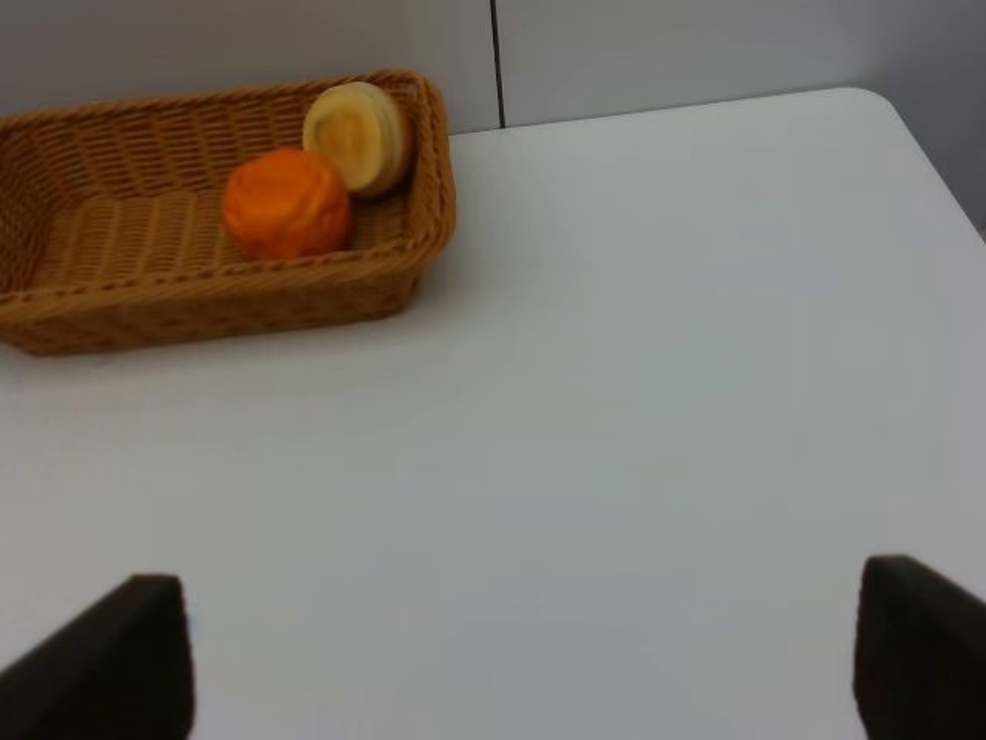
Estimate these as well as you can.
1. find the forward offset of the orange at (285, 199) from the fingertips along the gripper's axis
16.9 in
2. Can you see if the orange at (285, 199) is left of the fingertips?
yes
